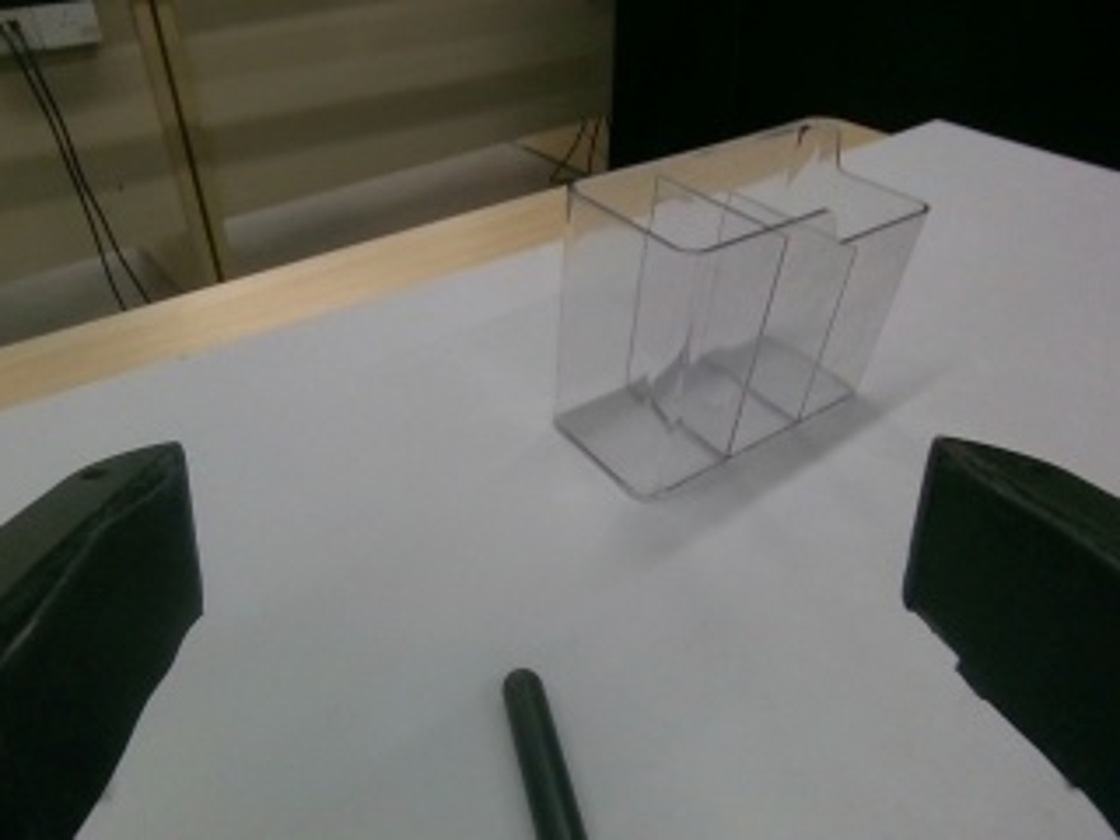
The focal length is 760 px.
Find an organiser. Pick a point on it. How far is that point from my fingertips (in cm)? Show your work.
Where the fingertips would meet: pixel (541, 471), depth ≈ 11.4 cm
Organiser: pixel (736, 246), depth ≈ 22.3 cm
Ahead = object depth − fingertip depth = 22.3 − 11.4 = 10.9 cm
Right of the fingertips ≈ 6.7 cm
Down from the fingertips ≈ -5.9 cm
Total distance = √(ahead² + right² + down²) = √(10.9² + 6.7² + (-5.9)²) = 14.1 cm
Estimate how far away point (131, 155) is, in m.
1.304
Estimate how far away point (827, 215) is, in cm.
24.0
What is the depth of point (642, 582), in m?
0.251
